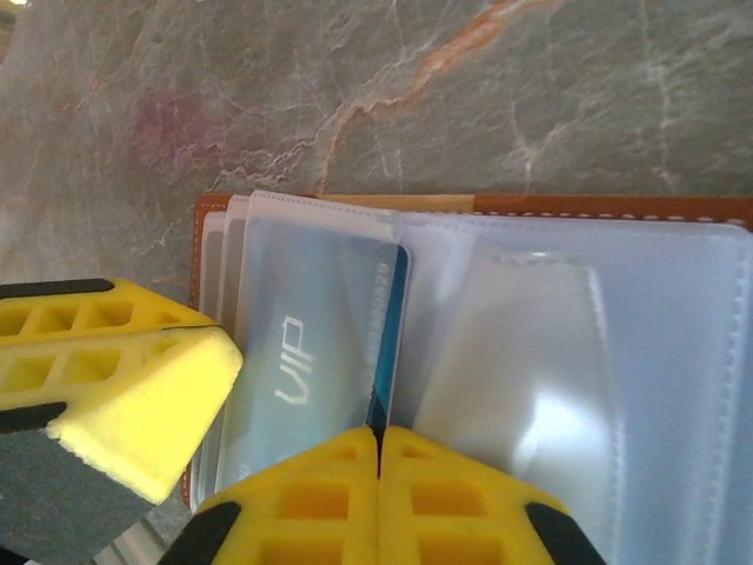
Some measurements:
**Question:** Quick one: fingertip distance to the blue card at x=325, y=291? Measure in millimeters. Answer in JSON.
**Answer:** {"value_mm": 36}

